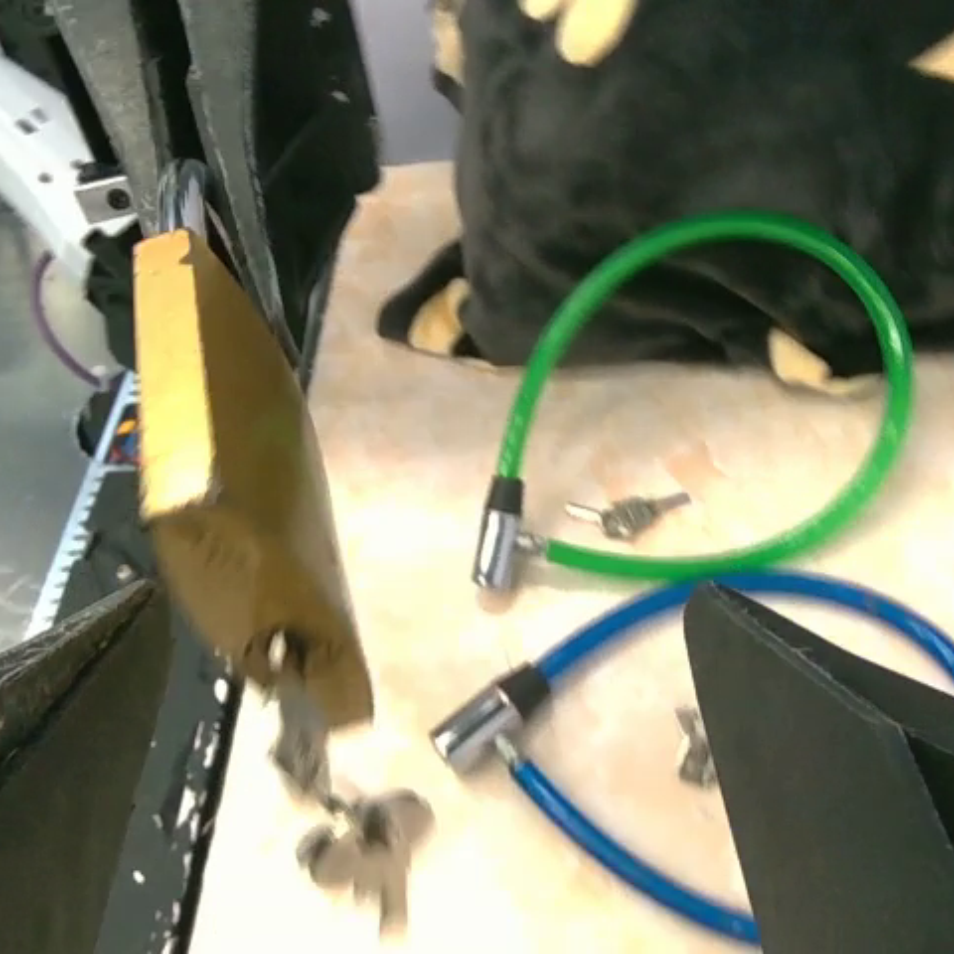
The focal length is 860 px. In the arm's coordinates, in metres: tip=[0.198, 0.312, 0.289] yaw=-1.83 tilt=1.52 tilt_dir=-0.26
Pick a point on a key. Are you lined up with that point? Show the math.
Key: pixel (631, 515)
Where the gripper would land, going straight down: (520, 919)
Error right in the image ≈ 0.070 m
Error up in the image ≈ 0.200 m
Image right, in the arm's axes = (cos(yaw), sin(yaw)) = (cos(-1.83), sin(-1.83)) = (-0.256, -0.967)
Image up, in the arm's axes = (-sin(yaw), cos(yaw)) = (0.967, -0.256)
Move = error right × image right + error up × image up = 0.070 × (-0.256, -0.967) + 0.200 × (0.967, -0.256) = (0.175, -0.119) m
Goal = tip + move = (0.198, 0.312) + (0.175, -0.119) = (0.373, 0.193) m
Distance to move = √(0.175² + (-0.119)²) = 0.212 m
Lined up (within 0.02 m)? 0.212 ≥ 0.02, so no
